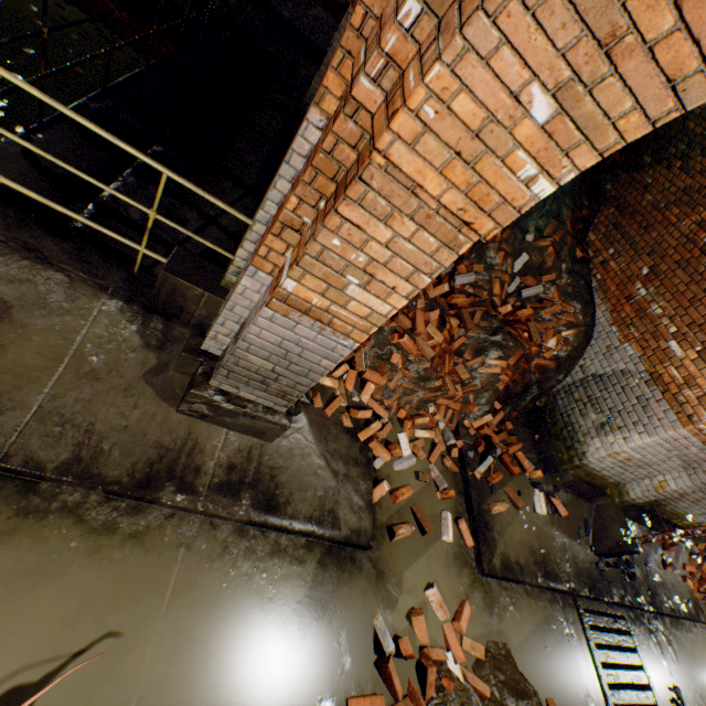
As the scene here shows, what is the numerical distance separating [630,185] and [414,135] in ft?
22.2

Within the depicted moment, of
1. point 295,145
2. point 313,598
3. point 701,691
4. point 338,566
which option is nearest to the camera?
point 295,145

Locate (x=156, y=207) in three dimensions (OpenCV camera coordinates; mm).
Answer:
(-1429, -1053, 2562)

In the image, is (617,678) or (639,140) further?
(639,140)

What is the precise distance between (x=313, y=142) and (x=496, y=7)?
1234 millimetres

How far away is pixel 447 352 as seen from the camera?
500cm

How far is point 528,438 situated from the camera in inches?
224

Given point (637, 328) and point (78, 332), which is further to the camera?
point (637, 328)

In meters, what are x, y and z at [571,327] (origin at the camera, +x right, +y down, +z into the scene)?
(3.49, -0.41, 5.63)

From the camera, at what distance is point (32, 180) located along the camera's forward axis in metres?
3.20

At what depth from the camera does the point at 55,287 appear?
2609 mm

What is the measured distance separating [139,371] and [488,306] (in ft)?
15.4

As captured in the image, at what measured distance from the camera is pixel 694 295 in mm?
4691

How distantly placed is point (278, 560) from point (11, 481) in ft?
6.33

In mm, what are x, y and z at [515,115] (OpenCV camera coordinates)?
(585, -855, 1270)

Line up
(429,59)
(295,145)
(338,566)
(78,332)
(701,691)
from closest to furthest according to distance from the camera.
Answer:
(429,59), (295,145), (78,332), (338,566), (701,691)

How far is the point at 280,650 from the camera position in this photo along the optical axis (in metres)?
2.62

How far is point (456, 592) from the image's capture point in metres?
3.84

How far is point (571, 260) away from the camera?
5.66 metres

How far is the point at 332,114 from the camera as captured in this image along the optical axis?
6.37ft

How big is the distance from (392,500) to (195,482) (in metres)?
2.17

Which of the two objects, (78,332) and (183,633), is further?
(78,332)

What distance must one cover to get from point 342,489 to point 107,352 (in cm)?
237
